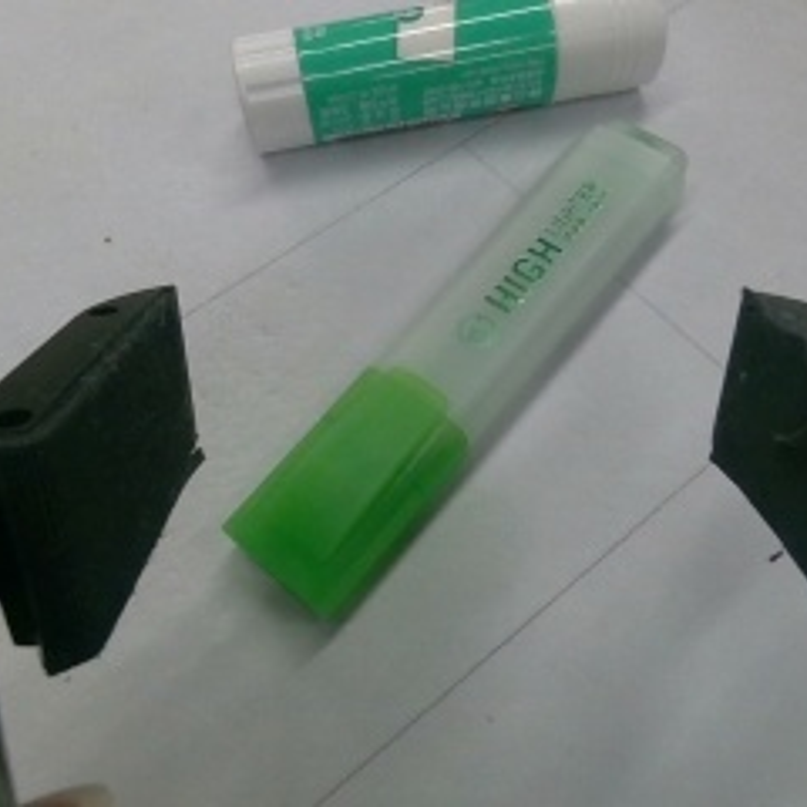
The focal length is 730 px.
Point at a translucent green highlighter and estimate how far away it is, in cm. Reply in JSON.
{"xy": [324, 526], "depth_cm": 12.0}
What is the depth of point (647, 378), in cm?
14.4
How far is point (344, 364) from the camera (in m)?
0.150
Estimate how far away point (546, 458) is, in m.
0.138
